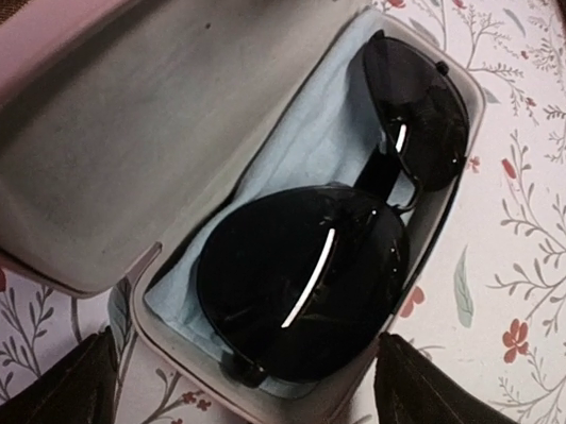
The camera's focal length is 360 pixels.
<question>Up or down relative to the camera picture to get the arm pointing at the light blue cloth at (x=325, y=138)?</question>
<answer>Up.</answer>
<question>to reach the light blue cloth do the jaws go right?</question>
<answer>Yes.</answer>
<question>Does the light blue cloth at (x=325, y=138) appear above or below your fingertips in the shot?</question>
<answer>Above.</answer>
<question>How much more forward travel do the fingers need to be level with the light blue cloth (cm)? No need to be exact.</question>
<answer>5 centimeters.</answer>
